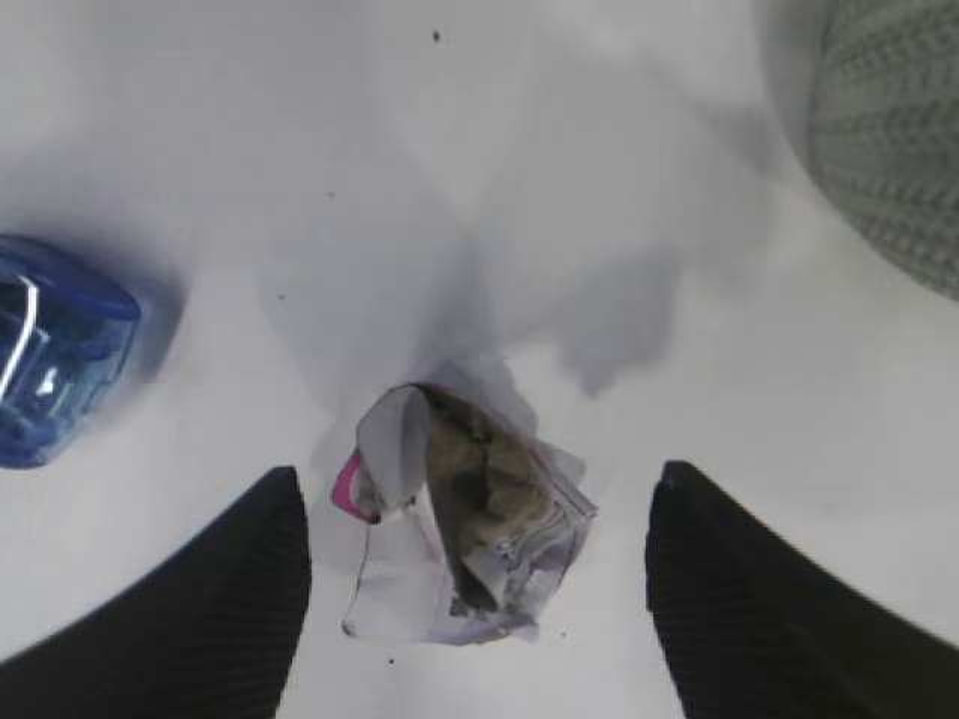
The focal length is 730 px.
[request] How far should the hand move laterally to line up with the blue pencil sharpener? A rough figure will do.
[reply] left: 70mm
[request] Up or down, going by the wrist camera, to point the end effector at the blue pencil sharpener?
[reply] up
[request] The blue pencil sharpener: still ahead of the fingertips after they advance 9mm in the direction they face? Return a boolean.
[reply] true
